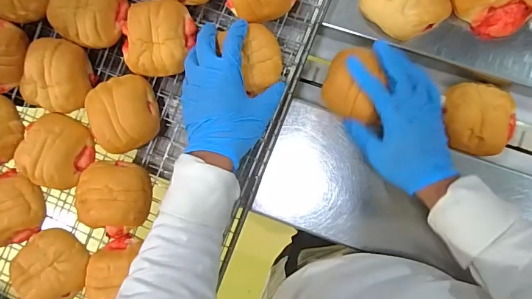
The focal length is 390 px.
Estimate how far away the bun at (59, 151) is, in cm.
49.0
